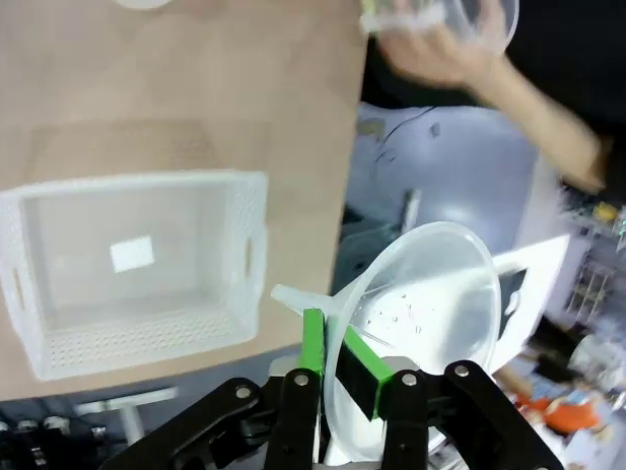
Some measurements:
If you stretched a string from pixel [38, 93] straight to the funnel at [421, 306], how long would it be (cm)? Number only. 40.4
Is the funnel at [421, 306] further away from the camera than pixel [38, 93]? no
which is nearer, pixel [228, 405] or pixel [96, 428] pixel [228, 405]
